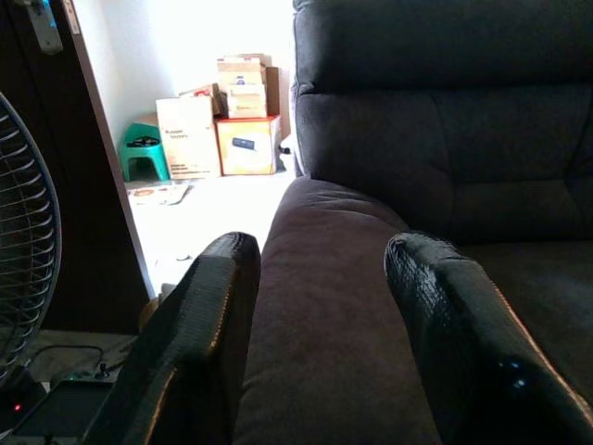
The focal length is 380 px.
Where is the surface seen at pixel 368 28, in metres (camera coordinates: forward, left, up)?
(0.692, -0.128, 0.352)

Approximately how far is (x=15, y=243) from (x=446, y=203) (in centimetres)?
67.4

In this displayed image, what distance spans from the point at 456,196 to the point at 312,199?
0.290 meters

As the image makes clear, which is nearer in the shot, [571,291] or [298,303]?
[298,303]

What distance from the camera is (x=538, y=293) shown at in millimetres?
558

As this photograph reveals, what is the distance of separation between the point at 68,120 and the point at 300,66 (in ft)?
1.901

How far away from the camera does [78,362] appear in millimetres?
1049

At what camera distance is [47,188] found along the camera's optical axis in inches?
11.38

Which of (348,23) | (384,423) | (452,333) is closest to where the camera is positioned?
(452,333)

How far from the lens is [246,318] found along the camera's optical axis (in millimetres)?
81

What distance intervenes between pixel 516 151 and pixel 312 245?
19.51 inches

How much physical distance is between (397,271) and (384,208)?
61.9 cm

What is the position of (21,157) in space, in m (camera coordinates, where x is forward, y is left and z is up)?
(0.275, 0.205, 0.045)

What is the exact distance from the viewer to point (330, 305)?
0.378 meters

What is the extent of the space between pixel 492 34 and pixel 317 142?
375 millimetres

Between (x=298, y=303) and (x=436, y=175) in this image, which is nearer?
(x=298, y=303)

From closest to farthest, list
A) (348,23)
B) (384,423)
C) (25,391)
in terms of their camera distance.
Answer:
(384,423), (25,391), (348,23)

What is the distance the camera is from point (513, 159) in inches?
28.82

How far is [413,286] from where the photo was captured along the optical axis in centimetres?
8.4

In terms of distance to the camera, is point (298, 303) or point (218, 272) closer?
point (218, 272)

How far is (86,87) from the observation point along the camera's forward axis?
862 mm

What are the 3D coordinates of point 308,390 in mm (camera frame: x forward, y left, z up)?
(294, -7, -136)

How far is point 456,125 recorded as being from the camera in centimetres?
71.8
